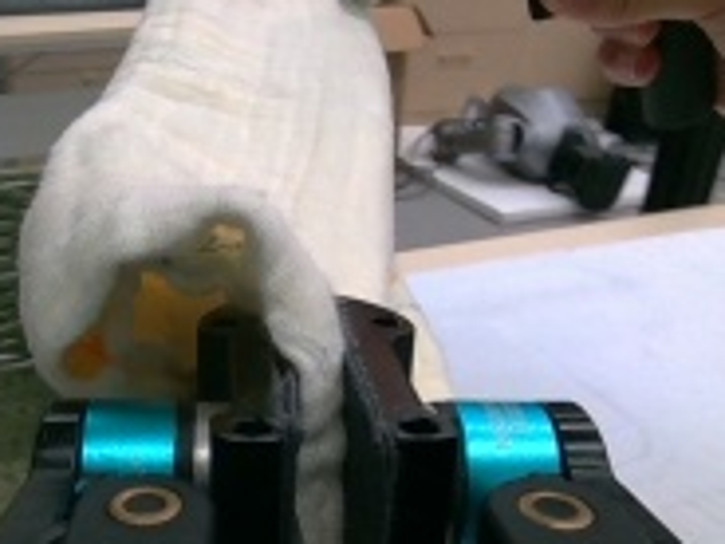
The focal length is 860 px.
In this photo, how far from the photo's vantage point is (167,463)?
0.265 ft

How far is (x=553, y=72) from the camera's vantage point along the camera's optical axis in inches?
136.38

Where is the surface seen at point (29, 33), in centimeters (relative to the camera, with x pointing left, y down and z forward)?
(56.3, -40.6, 140.3)

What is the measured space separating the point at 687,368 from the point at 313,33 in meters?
0.37

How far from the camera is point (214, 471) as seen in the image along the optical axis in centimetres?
8.0

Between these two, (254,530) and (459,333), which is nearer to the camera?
(254,530)

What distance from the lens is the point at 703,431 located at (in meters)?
0.49

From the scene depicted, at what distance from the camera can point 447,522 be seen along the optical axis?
0.08m

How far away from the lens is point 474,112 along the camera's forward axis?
9.725 ft

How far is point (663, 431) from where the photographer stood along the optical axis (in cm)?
48.5

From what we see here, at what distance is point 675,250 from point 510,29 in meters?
2.71

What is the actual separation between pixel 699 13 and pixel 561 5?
0.04 meters

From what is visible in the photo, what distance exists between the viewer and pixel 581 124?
2.78m

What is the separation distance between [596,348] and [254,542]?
50.7 centimetres

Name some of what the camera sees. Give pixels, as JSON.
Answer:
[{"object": "cloth", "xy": [226, 155]}]

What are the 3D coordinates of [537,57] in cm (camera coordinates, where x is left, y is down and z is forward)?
(-62.8, -79.2, 340.2)

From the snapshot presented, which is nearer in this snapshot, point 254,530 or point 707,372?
point 254,530
